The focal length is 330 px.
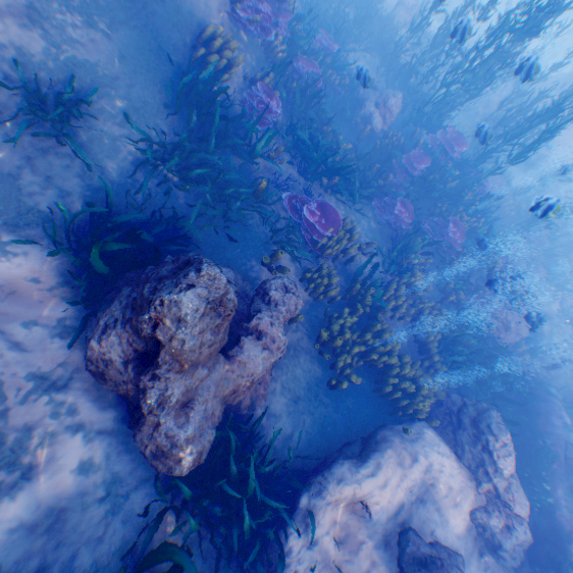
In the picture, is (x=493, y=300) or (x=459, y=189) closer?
(x=493, y=300)

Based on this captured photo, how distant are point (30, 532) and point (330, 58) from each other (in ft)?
47.7

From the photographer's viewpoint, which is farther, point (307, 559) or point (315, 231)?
point (315, 231)

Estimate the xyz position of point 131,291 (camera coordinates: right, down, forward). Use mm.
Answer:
(-2051, 54, 4337)

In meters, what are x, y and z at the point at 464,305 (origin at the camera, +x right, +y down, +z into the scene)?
(5.39, 0.56, 9.83)

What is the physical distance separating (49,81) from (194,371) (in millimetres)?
5528

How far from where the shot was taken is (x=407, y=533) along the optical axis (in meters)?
5.57

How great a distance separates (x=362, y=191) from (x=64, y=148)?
7.63 m

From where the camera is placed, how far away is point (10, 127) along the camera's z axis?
16.8 ft

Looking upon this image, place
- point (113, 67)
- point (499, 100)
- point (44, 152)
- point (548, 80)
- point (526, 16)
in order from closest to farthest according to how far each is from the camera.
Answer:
point (44, 152) < point (113, 67) < point (526, 16) < point (499, 100) < point (548, 80)

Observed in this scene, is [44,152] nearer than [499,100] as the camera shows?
Yes

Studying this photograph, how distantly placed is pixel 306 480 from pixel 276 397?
4.69 feet

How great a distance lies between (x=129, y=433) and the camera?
450cm

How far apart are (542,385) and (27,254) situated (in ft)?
43.6

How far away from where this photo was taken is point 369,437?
21.1 feet

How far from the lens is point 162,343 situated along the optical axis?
375 cm

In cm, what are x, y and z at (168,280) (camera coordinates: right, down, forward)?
(-137, -7, 382)

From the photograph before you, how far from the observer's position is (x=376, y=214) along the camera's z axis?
1033 centimetres

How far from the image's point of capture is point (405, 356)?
7.72 m

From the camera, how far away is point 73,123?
5696mm

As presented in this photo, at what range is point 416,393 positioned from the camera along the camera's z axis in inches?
294

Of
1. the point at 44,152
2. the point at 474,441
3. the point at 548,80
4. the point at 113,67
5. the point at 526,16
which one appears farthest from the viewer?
the point at 548,80

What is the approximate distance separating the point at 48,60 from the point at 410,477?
9724 millimetres
